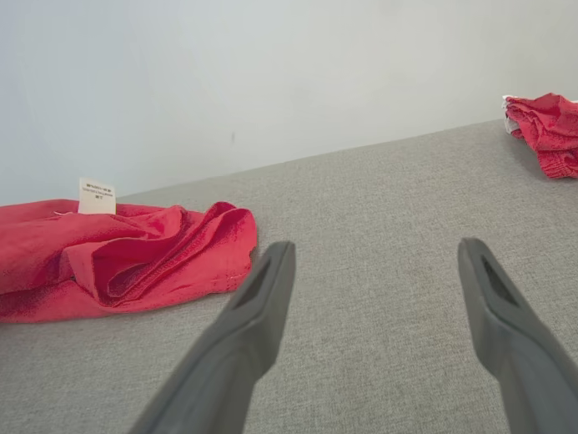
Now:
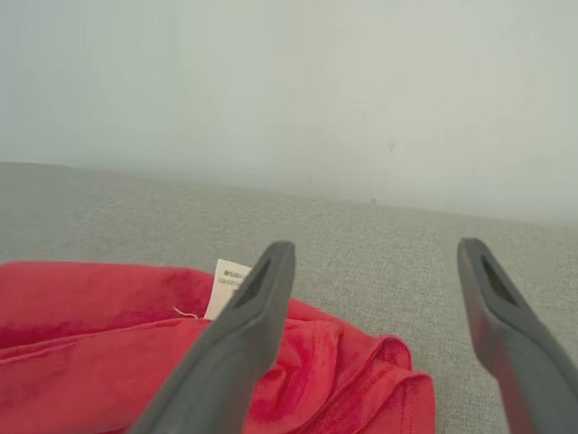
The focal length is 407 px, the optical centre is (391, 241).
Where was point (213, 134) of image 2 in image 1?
[75, 177]
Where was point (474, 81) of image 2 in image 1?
[272, 71]
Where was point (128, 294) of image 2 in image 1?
[19, 210]
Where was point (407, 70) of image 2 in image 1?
[220, 76]
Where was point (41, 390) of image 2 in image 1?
out of view
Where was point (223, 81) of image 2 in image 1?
[73, 126]
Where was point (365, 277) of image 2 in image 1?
[209, 197]
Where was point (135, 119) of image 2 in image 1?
out of view
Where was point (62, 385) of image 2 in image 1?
out of view
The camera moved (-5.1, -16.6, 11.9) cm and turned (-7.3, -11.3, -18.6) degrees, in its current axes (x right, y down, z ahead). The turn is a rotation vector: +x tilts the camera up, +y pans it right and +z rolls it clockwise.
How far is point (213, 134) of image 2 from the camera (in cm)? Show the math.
Same point in image 1: (75, 177)
Lens distortion: too large to triangulate
Depth ≈ 54.7 cm
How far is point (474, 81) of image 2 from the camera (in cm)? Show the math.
Same point in image 1: (272, 71)
Lens distortion: small
Without the rotation = (272, 71) rotated by (7.3, 11.3, 18.6) degrees = (420, -6)
Disparity in y = -6 − 81 = -87 px
Pixels from centre = -6 − 241 = -247 px
Depth = (focal length × move down − pixels from centre × move ahead) / disparity = (407 × (-16.6) − (-247) × 11.9) / (-87) = (-6756.2 − (-2939.3)) / (-87) = -3816.9 / (-87) = 43.9 cm
